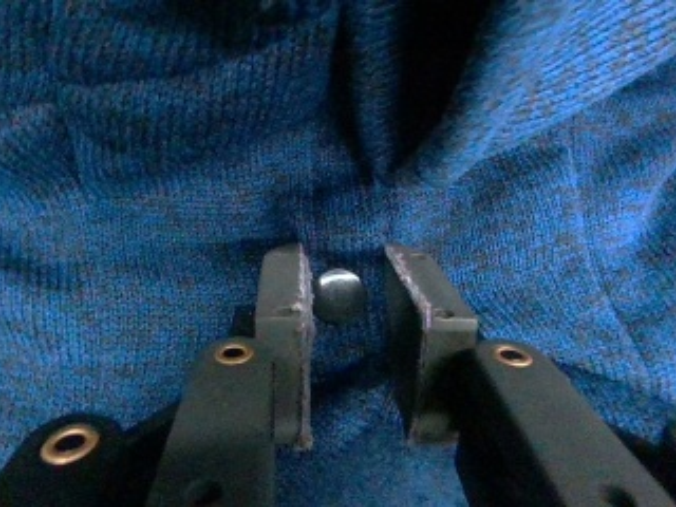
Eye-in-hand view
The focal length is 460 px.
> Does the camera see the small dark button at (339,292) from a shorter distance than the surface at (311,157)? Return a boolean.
True
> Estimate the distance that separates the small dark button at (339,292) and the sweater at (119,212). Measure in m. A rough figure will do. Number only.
0.06
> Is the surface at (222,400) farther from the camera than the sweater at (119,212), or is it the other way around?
sweater at (119,212)
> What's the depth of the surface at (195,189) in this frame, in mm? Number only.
117
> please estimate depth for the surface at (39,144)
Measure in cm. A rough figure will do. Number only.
11
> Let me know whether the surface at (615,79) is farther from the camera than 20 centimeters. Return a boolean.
False
